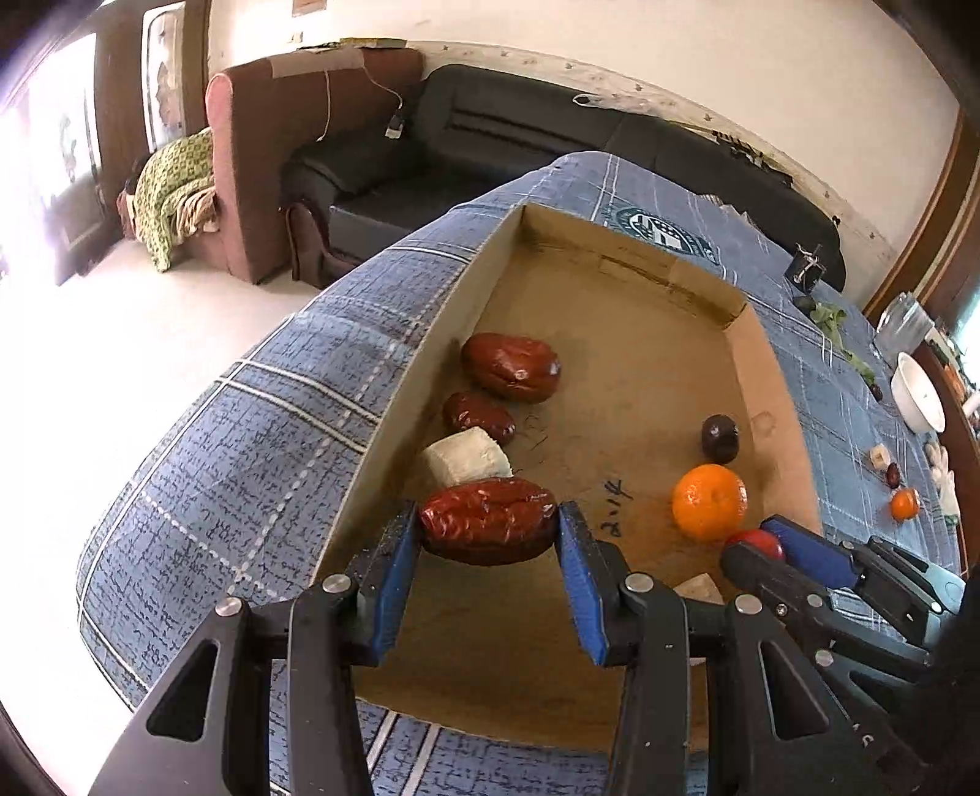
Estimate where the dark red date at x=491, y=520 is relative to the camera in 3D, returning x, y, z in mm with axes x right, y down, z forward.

(1, 31, 105)

